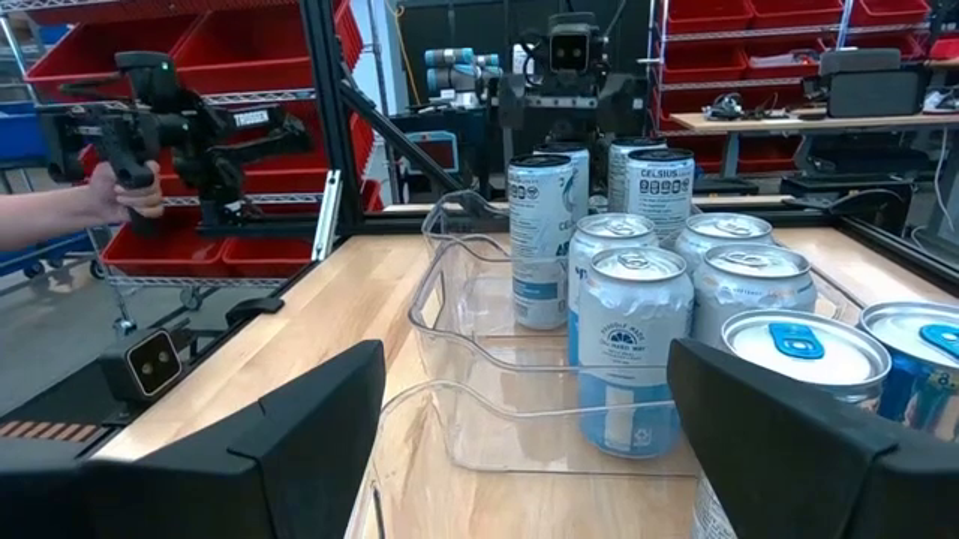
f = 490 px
The distance from the fingertips to the cans at column 637, row 345 is 174 mm.
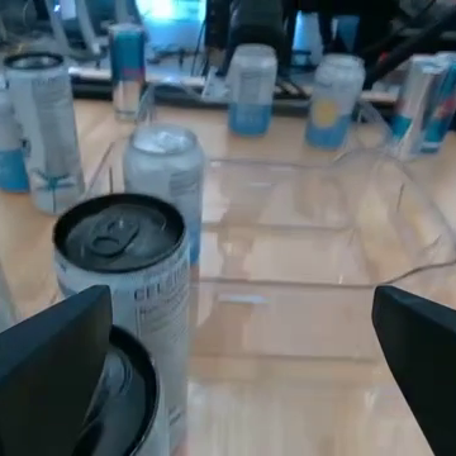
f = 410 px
The distance from the fingertips to the dark-top can at column 123, row 307 is 66 mm.
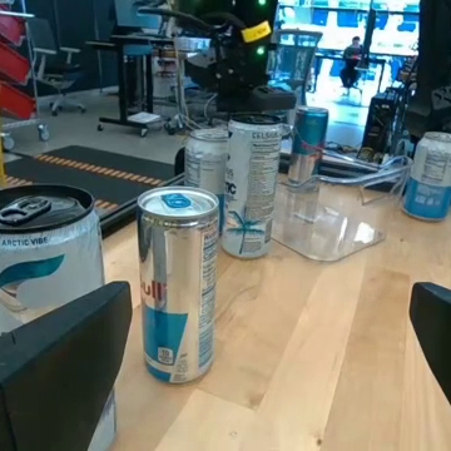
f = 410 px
The distance from the fingertips to the dark-topped can at column 35, row 256 is 115 mm.
